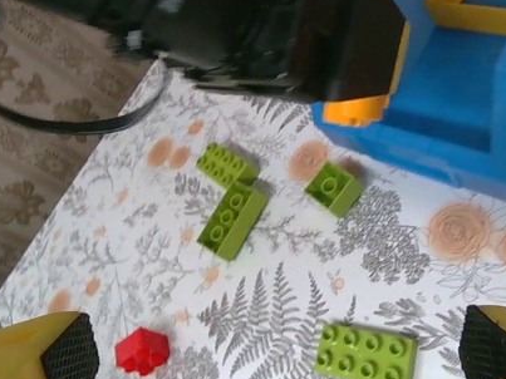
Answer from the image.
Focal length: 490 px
Along where the gripper points, the separation between its tips and the smaller green lego near (334, 188) is 0.254 metres.
The in-plane displacement between the gripper axis and the green brick near (376, 359) amounts to 0.064 metres to the right and 0.175 metres down.
Counting only the direction the gripper points, the green brick near (376, 359) is ahead of the jaw tips by 0.147 metres.
To bring the tool in line with the smaller green lego near (334, 188), nudge it right.
